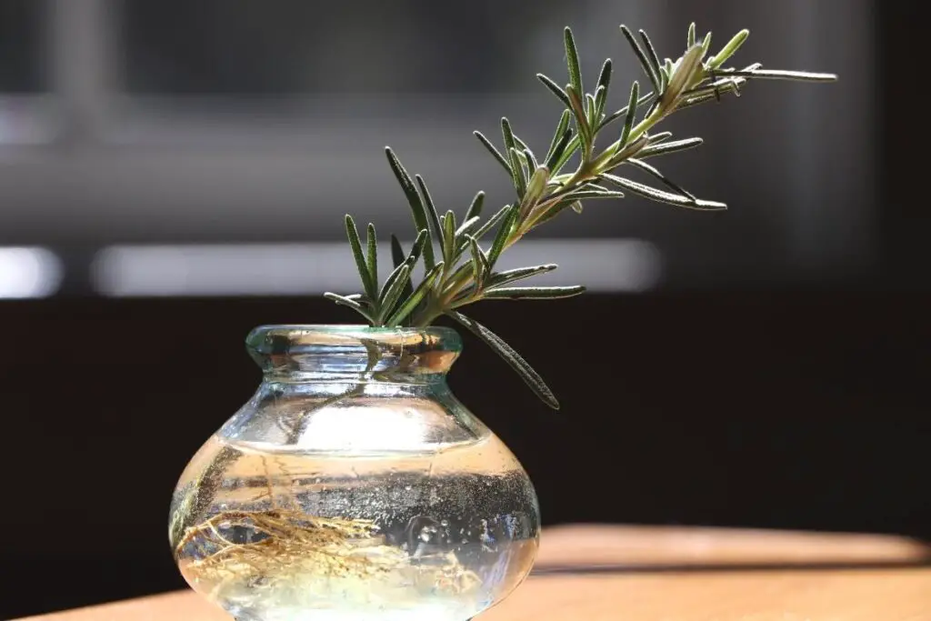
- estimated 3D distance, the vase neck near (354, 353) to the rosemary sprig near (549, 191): 0.059 metres
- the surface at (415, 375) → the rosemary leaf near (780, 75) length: 0.099 metres
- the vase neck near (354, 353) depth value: 0.340 metres
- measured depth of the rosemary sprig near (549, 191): 0.368 metres
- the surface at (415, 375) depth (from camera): 0.347 metres
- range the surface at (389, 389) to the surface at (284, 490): 0.030 metres
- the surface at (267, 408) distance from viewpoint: 0.349 metres
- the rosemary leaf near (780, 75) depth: 0.362 metres
